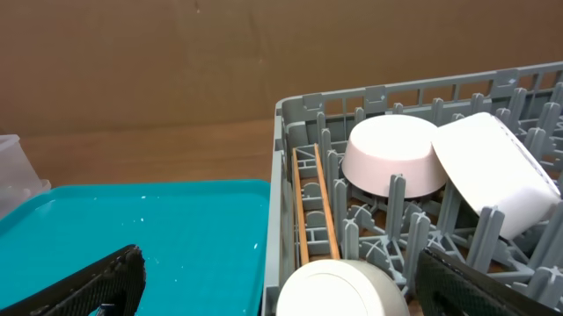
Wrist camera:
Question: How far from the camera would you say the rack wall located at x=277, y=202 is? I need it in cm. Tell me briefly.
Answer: Around 22.9 cm.

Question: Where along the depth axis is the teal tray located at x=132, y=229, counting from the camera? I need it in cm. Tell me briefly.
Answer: Depth: 37.6 cm.

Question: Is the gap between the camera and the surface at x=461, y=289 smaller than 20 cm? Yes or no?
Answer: Yes

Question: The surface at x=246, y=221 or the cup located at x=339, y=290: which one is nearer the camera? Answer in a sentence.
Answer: The cup located at x=339, y=290 is nearer.

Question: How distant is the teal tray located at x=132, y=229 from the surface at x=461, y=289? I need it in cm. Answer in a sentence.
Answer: I'd say 39.3 cm.

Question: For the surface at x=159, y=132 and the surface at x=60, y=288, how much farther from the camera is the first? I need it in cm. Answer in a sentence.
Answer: That's about 58.9 cm.

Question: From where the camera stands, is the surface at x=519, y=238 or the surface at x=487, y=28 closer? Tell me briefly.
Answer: The surface at x=519, y=238, I think.

